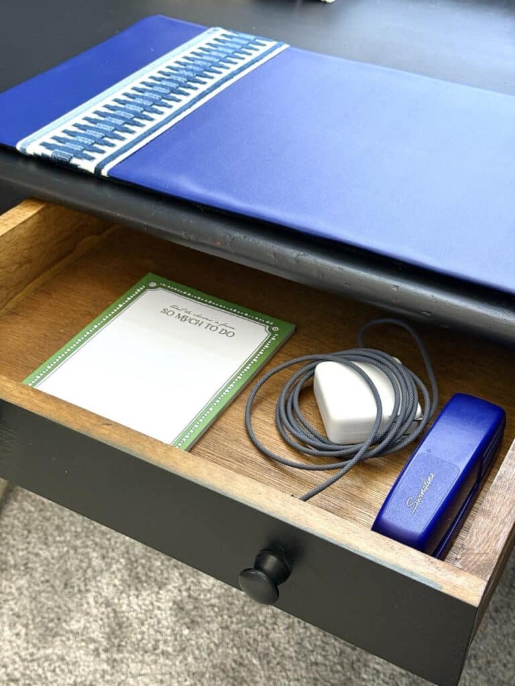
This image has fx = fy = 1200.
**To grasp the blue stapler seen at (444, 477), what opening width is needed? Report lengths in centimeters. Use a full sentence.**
Width-wise, the blue stapler seen at (444, 477) comes in at 4.2 centimeters.

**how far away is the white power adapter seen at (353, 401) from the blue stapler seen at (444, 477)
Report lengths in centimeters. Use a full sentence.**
The distance separating the blue stapler seen at (444, 477) and the white power adapter seen at (353, 401) is roughly 9.0 centimeters.

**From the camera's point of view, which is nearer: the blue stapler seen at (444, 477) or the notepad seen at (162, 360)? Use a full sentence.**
Comparing the blue stapler seen at (444, 477) and the notepad seen at (162, 360), the smaller distance from the camera belongs to the blue stapler.

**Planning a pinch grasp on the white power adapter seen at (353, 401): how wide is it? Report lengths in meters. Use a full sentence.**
The width of the white power adapter seen at (353, 401) is 0.067 meters.

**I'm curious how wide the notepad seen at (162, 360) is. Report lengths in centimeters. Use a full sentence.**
The physical width of the notepad seen at (162, 360) comes out to 11.7 centimeters.

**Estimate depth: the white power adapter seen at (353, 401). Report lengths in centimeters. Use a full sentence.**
From the viewpoint of this photo, the white power adapter seen at (353, 401) is 72.7 centimeters away.

